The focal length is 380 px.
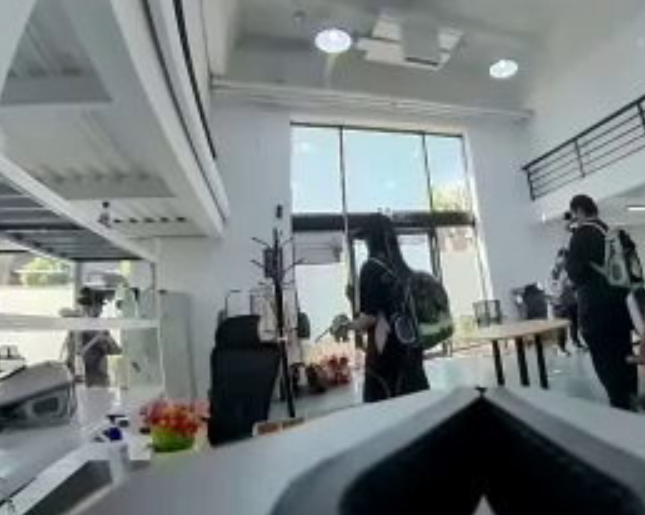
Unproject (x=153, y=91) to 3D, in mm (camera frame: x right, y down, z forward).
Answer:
(-1050, -927, 2189)

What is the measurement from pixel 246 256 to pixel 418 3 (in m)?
4.492

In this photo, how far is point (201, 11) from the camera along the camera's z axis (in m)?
4.515

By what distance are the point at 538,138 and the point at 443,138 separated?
5.933ft

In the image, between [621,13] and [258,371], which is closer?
[258,371]

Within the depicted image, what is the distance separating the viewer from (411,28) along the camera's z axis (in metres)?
4.835

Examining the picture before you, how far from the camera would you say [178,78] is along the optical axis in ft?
8.015

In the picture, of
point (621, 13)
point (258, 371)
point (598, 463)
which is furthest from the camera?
point (621, 13)

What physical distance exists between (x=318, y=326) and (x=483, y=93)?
493.3 cm

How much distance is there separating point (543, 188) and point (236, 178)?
5127mm

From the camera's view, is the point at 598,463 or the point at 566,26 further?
the point at 566,26

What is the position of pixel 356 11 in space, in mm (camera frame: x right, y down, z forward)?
(273, -3671, 5029)

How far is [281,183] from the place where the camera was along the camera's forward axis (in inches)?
229.35

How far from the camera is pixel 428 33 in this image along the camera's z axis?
189.90 inches

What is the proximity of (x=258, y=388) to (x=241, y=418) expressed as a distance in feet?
0.578

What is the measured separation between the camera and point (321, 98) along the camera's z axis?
580.7 centimetres

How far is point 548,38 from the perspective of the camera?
483.1 centimetres

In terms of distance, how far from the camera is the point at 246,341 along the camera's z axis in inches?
82.35

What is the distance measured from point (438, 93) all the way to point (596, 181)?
3097mm

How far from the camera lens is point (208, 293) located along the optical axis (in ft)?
17.858

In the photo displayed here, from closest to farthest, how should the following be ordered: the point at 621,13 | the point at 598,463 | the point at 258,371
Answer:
the point at 598,463 → the point at 258,371 → the point at 621,13

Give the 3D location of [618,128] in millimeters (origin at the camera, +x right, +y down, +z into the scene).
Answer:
(4159, -1835, 4015)
